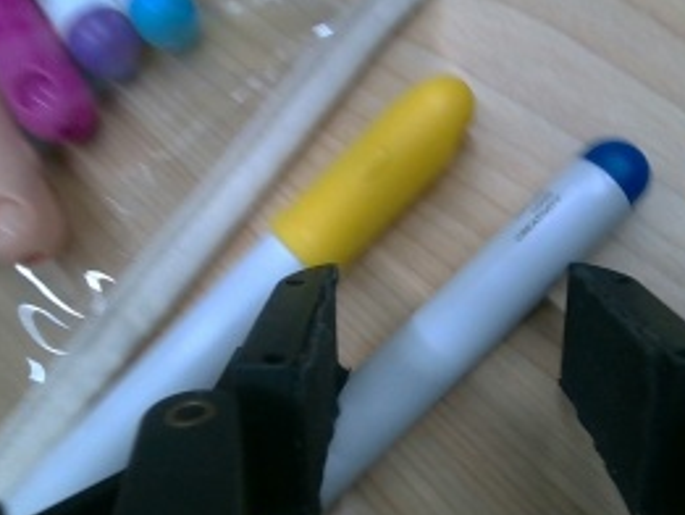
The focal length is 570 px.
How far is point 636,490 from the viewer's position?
0.223 ft

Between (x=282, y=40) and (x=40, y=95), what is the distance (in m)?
0.053

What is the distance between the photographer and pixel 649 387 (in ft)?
0.209

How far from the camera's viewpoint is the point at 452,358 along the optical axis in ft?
0.325

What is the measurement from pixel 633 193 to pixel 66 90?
12.0 cm

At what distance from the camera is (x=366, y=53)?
0.127 m

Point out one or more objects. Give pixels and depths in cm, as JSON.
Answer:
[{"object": "yellow-capped marker", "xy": [373, 172], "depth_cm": 10.9}, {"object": "blue-tipped marker", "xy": [505, 279], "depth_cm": 10.1}]

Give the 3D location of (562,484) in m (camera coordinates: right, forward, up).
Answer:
(0.041, 0.102, -0.042)

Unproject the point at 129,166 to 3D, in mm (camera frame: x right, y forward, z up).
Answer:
(-48, 138, 21)

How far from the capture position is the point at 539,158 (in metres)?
0.117

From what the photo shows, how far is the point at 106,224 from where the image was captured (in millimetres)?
136

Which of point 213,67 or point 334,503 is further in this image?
point 213,67

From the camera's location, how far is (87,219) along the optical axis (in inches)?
5.39

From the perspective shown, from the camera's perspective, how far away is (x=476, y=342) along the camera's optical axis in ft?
0.326

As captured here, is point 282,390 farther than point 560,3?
No

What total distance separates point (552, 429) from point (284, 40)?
104 millimetres

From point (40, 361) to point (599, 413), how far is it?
0.115m

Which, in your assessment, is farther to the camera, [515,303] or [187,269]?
[187,269]
